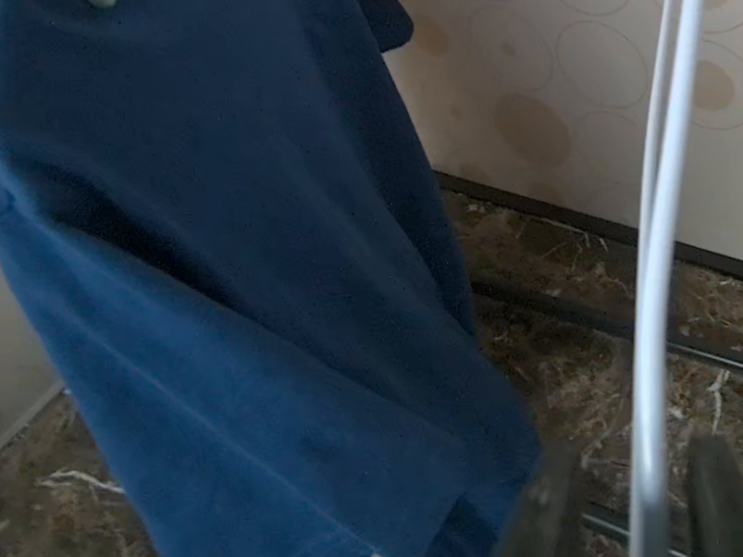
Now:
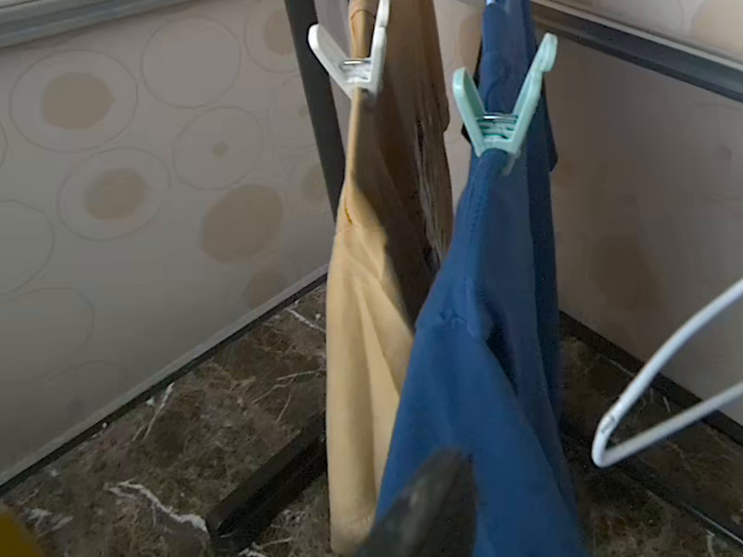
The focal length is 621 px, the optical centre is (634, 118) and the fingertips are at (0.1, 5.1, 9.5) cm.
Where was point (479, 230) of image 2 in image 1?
out of view
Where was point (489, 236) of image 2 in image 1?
[32, 80]
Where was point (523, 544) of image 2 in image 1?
[287, 434]
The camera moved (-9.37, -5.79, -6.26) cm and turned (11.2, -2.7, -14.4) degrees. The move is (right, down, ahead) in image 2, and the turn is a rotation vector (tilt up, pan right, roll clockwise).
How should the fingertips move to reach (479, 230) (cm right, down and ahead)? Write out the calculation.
In image 1: out of view, so can't triangulate
Estimated depth ~ 23.7 cm
Right of the camera ~ -5.9 cm
Down from the camera ~ 4.0 cm
From the fingertips = (right, down, depth) - fingertips = (-5.9, 4.0, 23.7) - (0.1, 5.1, 9.5) = (-6.0, -1.1, 14.2) cm
Between the fingers? no
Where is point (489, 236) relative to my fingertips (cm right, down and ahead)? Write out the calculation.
In image 1: (32, 80)
Lens distortion: small
Corrected for the turn = (32, 80) rotated by (-11.2, 2.7, 14.4) degrees = (106, 62)
Parallax in x = 106 - 489 = -383 px
Pixels from centre = 106 - 634 = -528 px
Depth = (focal length * move right - pixels from centre * move ahead) / parallax = (621 * (-9.37) - (-528) * (-6.26)) / (-383) = (-5818.77 - 3305.28) / (-383) = -9124.05 / (-383) = 23.8 cm
Right of the camera ~ -5.5 cm
Down from the camera ~ 4.2 cm
From the fingertips = (right, down, depth) - fingertips = (-5.5, 4.2, 23.8) - (0.1, 5.1, 9.5) = (-5.6, -0.9, 14.3) cm
Between the fingers? no
